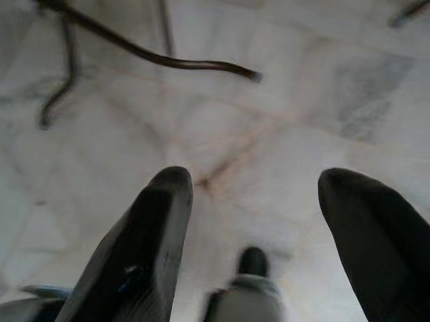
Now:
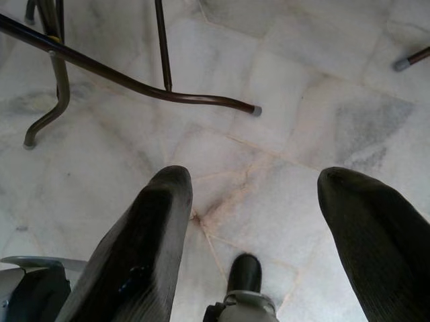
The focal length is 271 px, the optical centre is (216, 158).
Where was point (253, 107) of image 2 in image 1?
[254, 73]
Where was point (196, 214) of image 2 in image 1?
[203, 178]
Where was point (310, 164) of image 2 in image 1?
[312, 123]
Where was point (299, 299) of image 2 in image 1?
[308, 252]
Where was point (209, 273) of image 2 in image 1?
[218, 233]
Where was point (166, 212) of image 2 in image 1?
on the gripper
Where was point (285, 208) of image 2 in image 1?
[290, 167]
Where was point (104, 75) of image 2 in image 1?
[108, 40]
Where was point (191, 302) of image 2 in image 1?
[203, 261]
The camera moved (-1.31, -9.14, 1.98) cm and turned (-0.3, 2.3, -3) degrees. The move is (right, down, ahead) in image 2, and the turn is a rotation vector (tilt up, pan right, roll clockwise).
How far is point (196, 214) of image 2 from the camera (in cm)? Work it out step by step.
Match in image 1: (203, 178)
Lens distortion: small
Without the rotation = (203, 178) rotated by (0.3, -2.3, 3) degrees = (191, 176)
Parallax in y = 176 - 214 = -38 px
Pixels from centre = 176 - 158 = 18 px
Depth = (focal length * move down - pixels from centre * move ahead) / parallax = (271 * (-9.14) - 18 * 1.98) / (-38) = (-2476.94 - 35.64) / (-38) = -2512.58 / (-38) = 66.1 cm
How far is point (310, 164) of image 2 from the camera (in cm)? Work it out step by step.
Match in image 1: (312, 123)
Lens distortion: small
Without the rotation = (312, 123) rotated by (0.3, -2.3, 3) degrees = (302, 127)
Parallax in y = 127 - 164 = -37 px
Pixels from centre = 127 - 158 = -31 px
Depth = (focal length * move down - pixels from centre * move ahead) / parallax = (271 * (-9.14) - (-31) * 1.98) / (-37) = (-2476.94 - (-61.38)) / (-37) = -2415.56 / (-37) = 65.3 cm
